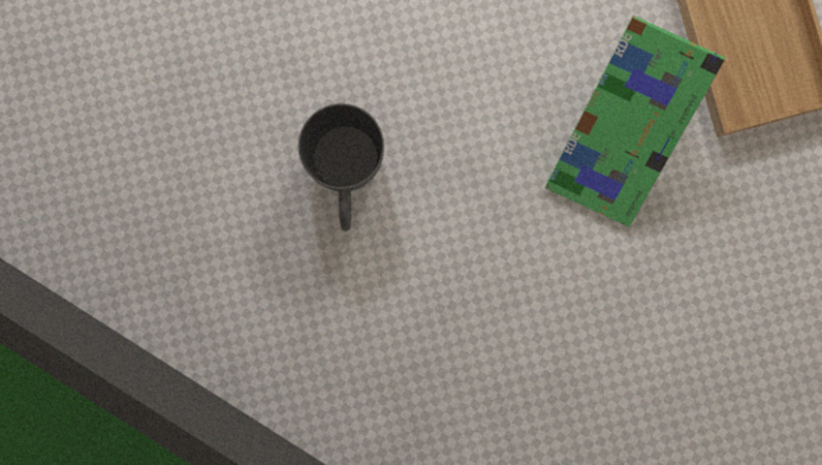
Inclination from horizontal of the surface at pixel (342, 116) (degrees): 84°
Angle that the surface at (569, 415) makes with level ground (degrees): 0°
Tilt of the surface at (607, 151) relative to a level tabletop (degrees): 33°
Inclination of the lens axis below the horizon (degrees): 86°
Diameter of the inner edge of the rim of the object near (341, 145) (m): 0.078 meters
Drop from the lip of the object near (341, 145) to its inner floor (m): 0.082 meters
